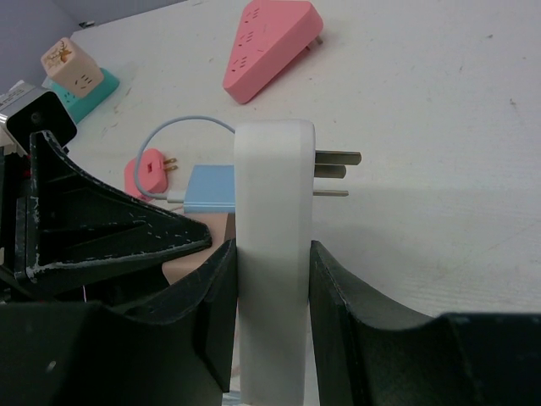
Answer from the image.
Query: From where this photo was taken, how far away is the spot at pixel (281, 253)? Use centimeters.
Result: 13.1 centimeters
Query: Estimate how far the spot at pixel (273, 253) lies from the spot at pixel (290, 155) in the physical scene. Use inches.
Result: 1.5 inches
